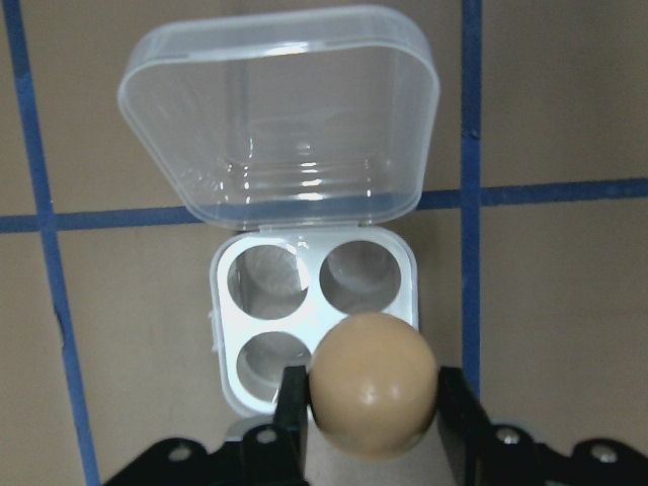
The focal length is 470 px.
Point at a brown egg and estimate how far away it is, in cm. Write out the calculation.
Location: (360, 420)
Edge pixels: (310, 383), (436, 390)
Apparent span = √((436 - 310)² + (390 - 383)²) = 126 px
Physical span ≈ 3.8 cm
Depth = focal length · physical span / apparent span = 470 · 3.8 / 126 = 14.2 cm
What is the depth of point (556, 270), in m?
0.273
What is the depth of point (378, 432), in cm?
13.4
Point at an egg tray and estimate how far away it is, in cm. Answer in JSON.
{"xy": [285, 284], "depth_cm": 27.1}
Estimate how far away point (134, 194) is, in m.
0.280
